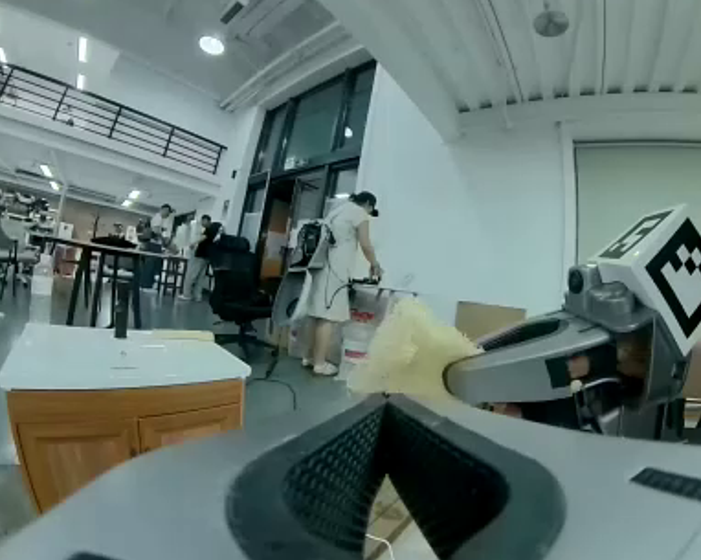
Locate the sponge and estimate the distance from the camera (m). column 399, row 347, 0.18 m
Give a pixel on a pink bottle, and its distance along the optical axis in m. not visible
